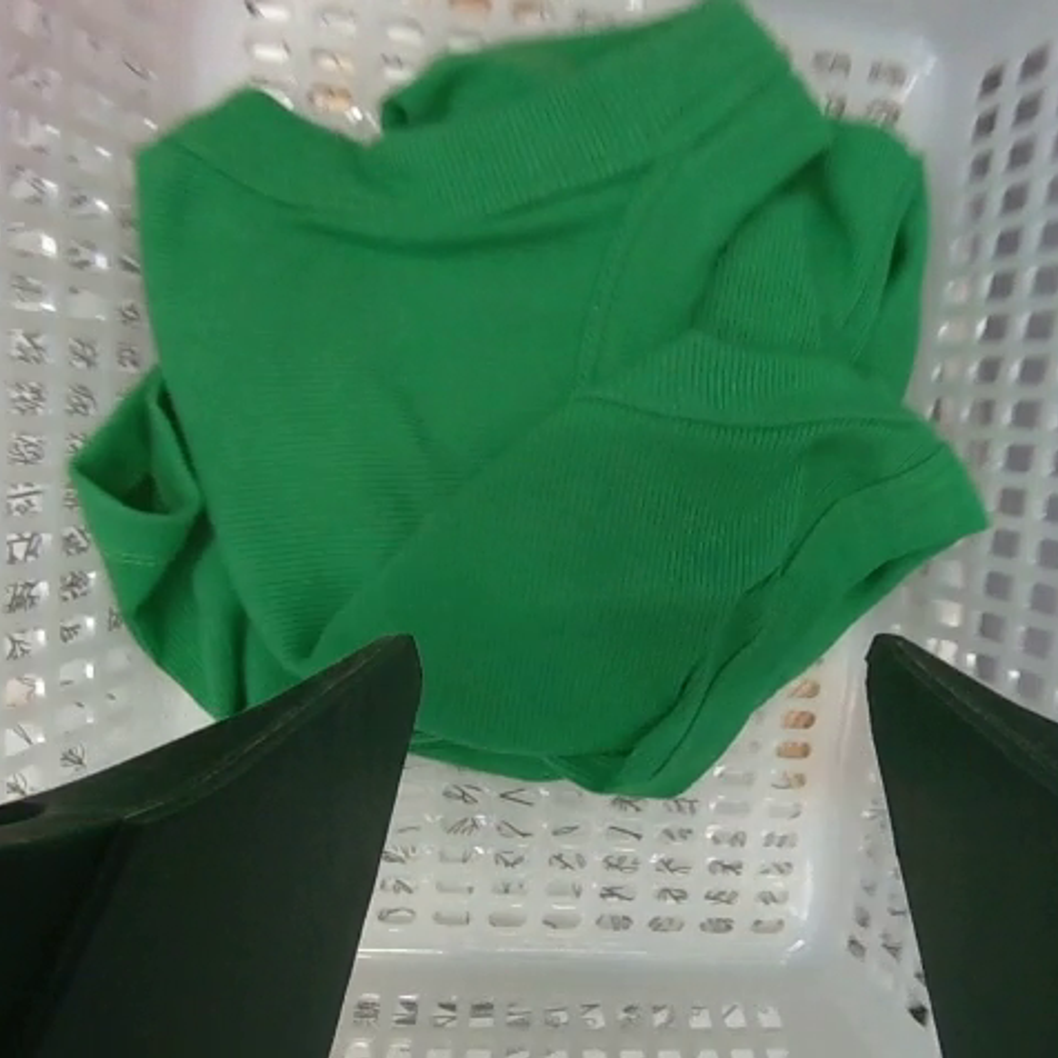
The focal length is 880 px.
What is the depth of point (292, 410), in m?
0.19
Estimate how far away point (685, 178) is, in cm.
19.2
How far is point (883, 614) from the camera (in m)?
0.25
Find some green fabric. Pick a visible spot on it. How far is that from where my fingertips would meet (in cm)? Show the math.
Where the fingertips would meet: pixel (639, 655), depth: about 14.9 cm
Green fabric: pixel (525, 387), depth: about 19.1 cm
Forward = object depth - fingertip depth = 19.1 - 14.9 = 4.2 cm
Right of the fingertips: about -2.5 cm
Down from the fingertips: about -5.3 cm
Distance = sqrt(forward^2 + right^2 + down^2) = sqrt(4.2^2 + (-2.5)^2 + (-5.3)^2) = 7.2 cm
